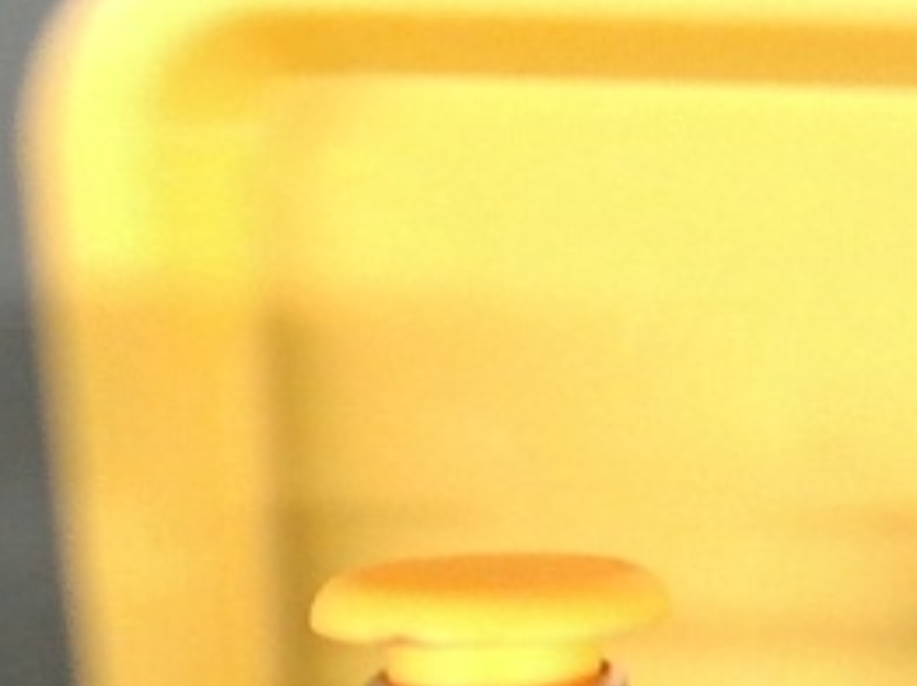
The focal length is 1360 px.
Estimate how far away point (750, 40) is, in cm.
20.5
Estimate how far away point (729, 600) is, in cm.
25.6
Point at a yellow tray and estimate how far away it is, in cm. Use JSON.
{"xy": [803, 267], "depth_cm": 23.5}
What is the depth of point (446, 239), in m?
0.236
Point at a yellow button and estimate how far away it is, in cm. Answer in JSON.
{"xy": [474, 628], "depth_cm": 14.2}
